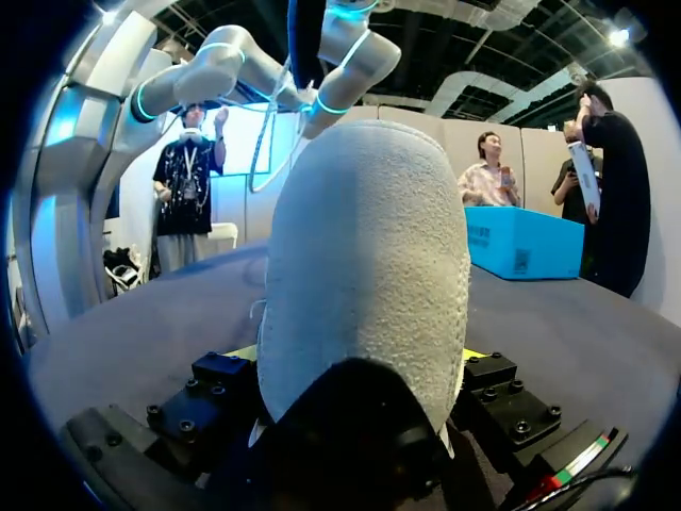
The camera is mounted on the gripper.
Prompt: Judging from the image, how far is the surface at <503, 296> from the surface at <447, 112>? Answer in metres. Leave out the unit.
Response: 5.628

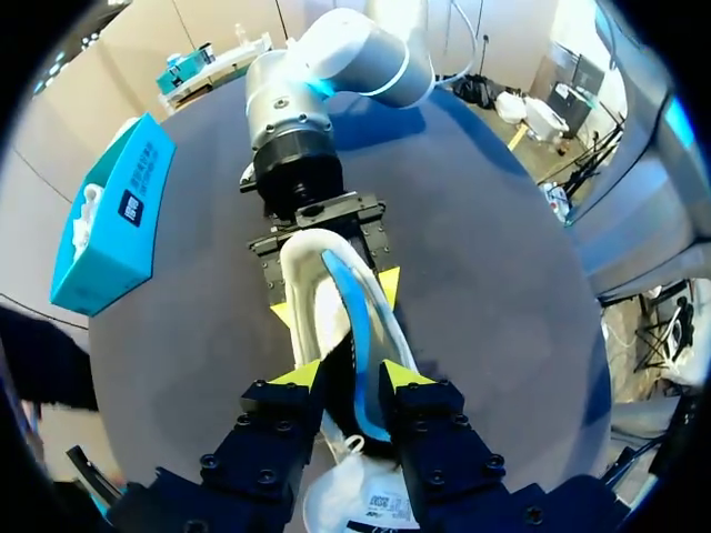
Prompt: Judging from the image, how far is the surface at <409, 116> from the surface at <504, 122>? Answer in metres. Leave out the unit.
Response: 1.860

